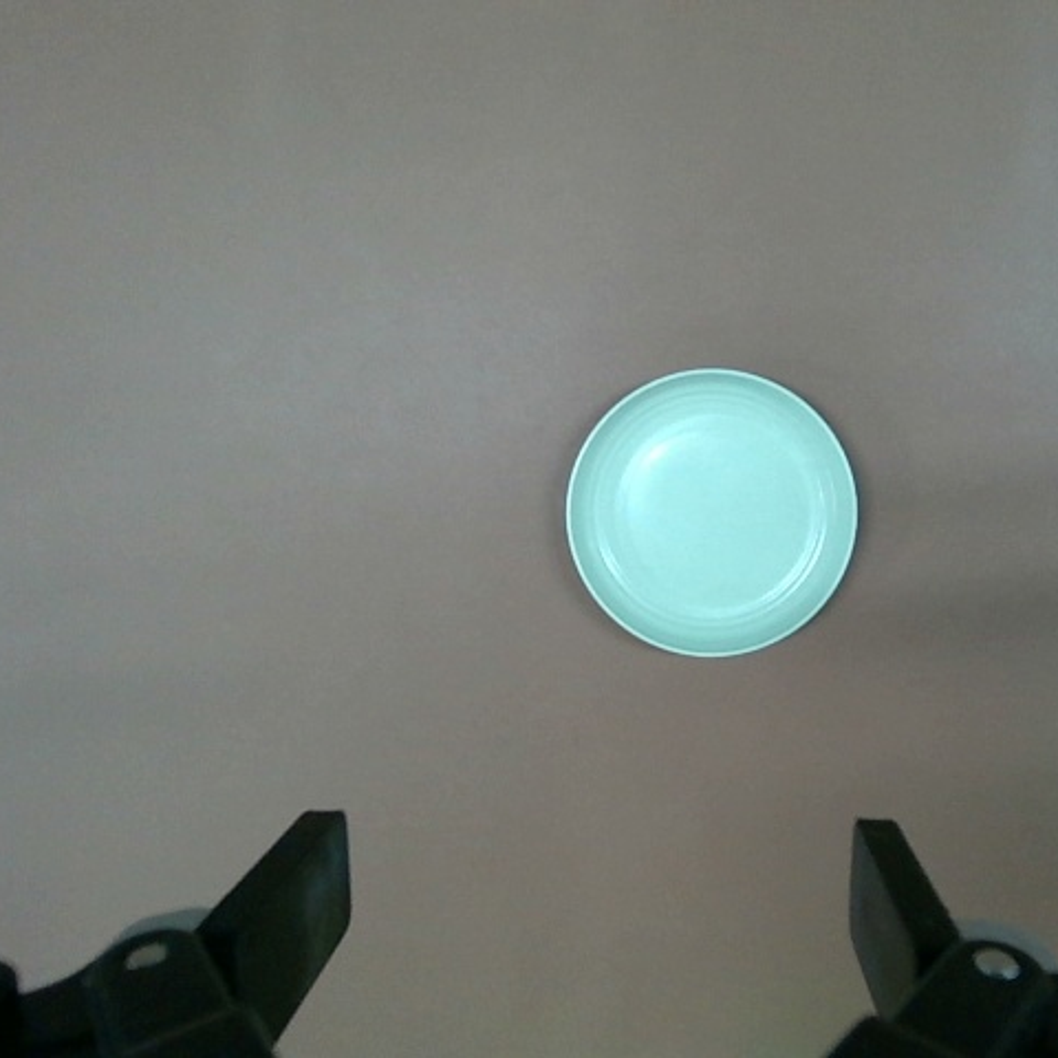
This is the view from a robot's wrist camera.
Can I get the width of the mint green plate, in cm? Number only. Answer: 20.2
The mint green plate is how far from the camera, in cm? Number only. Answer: 61.0
